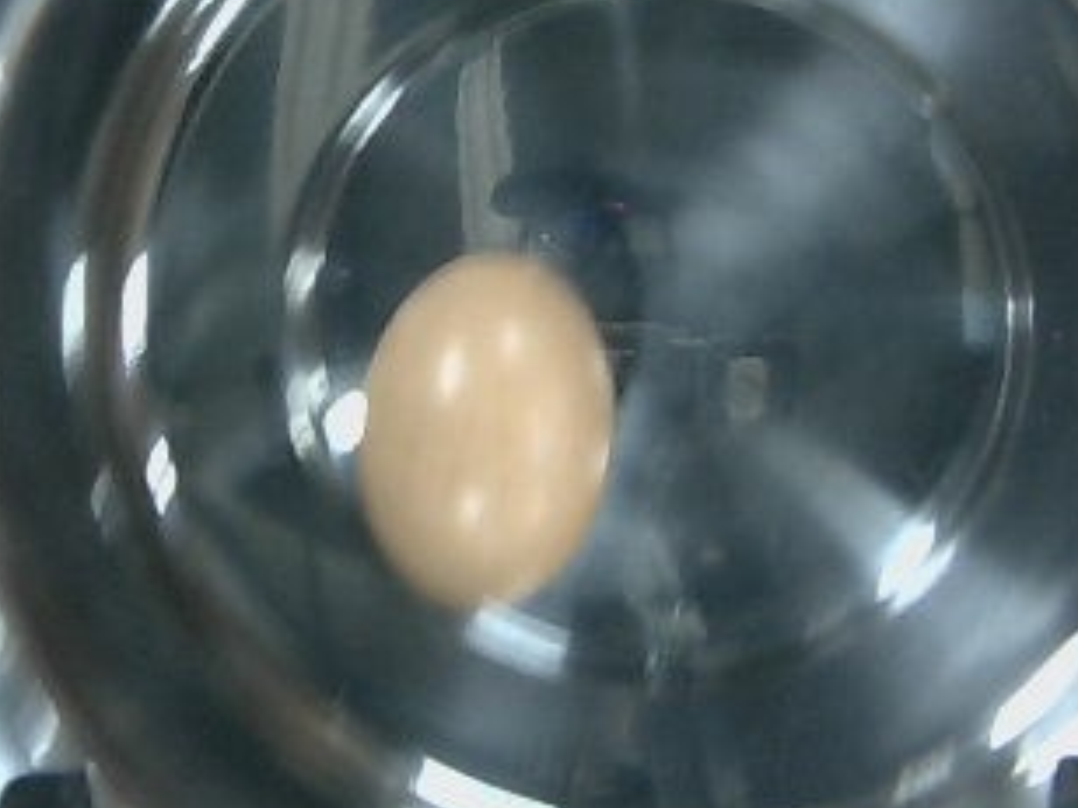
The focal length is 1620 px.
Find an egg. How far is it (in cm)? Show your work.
Pixel: (463, 512)
Endpoints: (365, 418), (611, 447)
Apparent size = √((611 − 365)² + (447 − 418)²) = 248 px
Physical size ≈ 4.4 cm
Distance from the camera = focal length × physical size ÷ apparent size = 1620 × 4.4 ÷ 248 = 28.7 cm
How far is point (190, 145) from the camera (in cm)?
27.9
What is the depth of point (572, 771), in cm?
28.8
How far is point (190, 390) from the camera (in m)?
0.287
